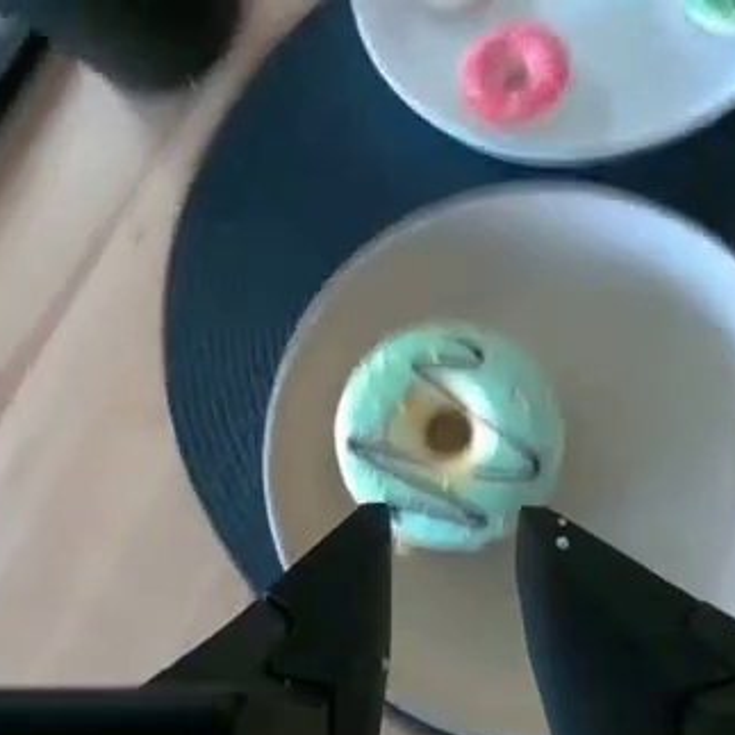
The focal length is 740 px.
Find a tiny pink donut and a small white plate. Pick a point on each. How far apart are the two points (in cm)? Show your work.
Tiny pink donut: at (513, 67), depth ≈ 30.0 cm
Small white plate: at (663, 76), depth ≈ 30.2 cm
Difference across the image ≈ 6.3 cm
Depth difference = 30.2 - 30.0 = 0.2 cm
Straight-line distance = √(difference across the image² + depth difference²) = √(6.3² + 0.2²) = 6.3 cm
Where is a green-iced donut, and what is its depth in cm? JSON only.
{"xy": [447, 424], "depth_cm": 26.3}
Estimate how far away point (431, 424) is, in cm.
26.4
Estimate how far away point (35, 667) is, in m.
0.31
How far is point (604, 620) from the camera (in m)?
0.07
